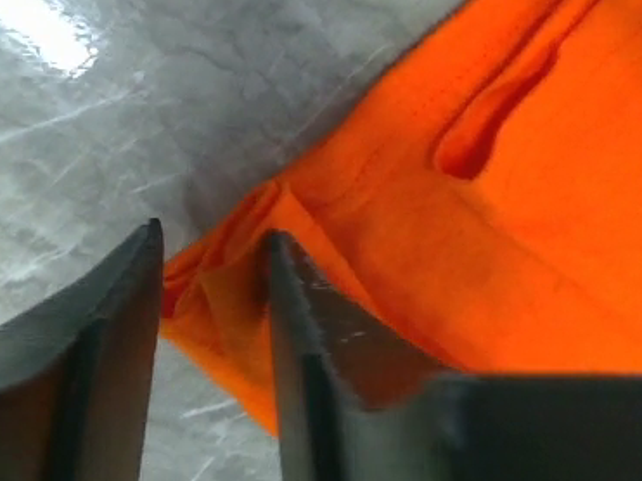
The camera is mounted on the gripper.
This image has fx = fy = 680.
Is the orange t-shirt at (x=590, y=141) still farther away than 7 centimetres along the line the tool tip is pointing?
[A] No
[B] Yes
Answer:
[A]
